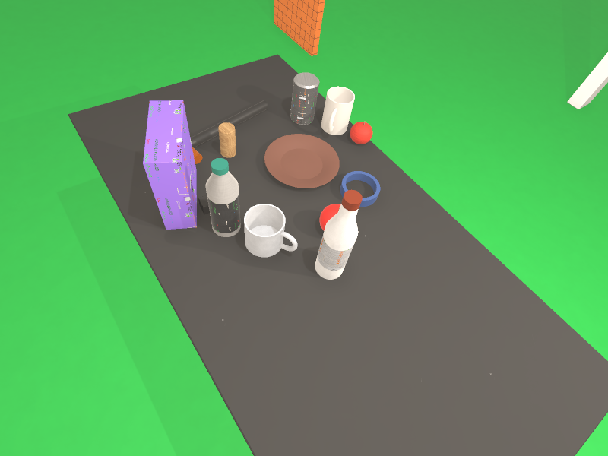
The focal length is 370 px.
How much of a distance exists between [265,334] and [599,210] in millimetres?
1992

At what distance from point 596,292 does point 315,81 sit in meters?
1.540

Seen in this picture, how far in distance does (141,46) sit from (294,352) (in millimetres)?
2281

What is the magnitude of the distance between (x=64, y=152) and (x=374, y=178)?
5.020ft

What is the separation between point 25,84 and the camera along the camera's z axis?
6.352 ft

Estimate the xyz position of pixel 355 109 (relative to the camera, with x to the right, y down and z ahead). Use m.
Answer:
(0.296, -0.681, 2.119)

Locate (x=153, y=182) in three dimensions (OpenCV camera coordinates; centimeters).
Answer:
(-26.9, -8.1, 65.9)

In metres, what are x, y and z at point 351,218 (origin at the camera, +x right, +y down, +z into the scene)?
(0.078, -0.016, 0.606)

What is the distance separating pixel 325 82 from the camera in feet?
7.347

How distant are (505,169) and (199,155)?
1.723 metres

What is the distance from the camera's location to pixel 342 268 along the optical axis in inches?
28.83

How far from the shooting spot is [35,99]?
1880 mm

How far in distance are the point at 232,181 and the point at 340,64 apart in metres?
1.978

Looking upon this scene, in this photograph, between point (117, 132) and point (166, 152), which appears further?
point (117, 132)

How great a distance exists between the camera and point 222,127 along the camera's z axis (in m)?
0.861

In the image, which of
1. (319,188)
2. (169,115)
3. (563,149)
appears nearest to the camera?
(169,115)

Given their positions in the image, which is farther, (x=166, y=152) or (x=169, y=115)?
(x=169, y=115)

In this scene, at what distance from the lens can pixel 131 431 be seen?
1114 millimetres

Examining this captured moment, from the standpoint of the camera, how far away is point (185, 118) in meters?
0.738

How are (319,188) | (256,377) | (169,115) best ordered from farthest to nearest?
(319,188) → (169,115) → (256,377)

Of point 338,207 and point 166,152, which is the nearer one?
point 166,152

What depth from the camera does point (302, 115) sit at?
3.235ft

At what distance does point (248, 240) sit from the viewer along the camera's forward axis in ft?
2.421
